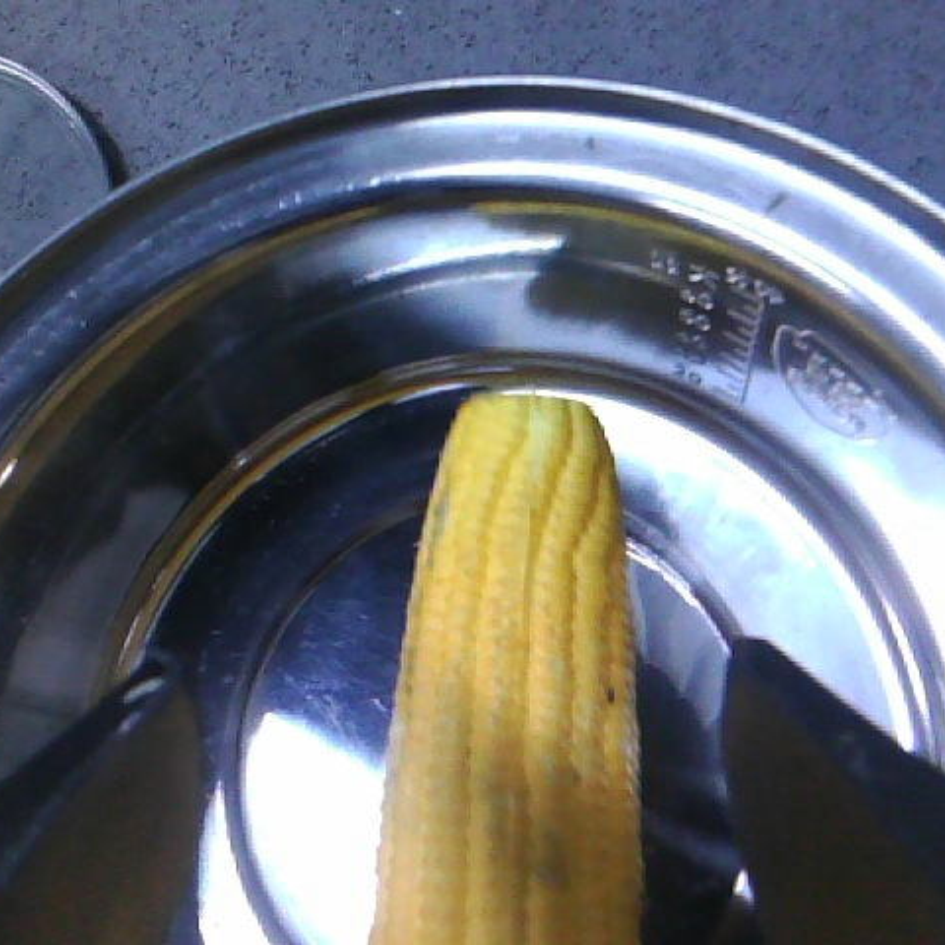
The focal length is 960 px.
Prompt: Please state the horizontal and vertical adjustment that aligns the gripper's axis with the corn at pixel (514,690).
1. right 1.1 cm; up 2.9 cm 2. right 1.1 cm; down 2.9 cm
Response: 2

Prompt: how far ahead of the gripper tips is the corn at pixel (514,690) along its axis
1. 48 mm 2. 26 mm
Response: 1

